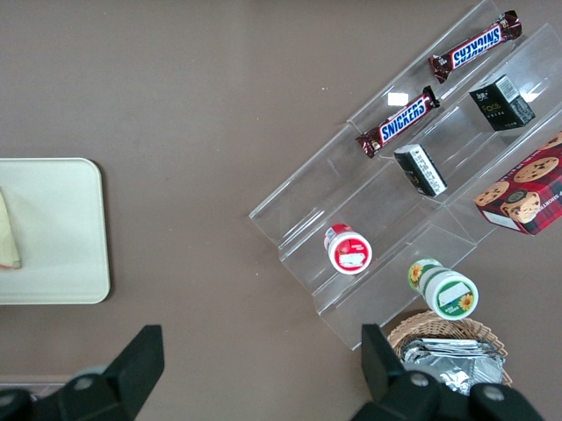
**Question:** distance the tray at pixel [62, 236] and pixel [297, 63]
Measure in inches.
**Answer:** 19

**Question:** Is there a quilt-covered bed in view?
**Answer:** No.

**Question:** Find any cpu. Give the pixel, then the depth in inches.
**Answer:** Not in frame.

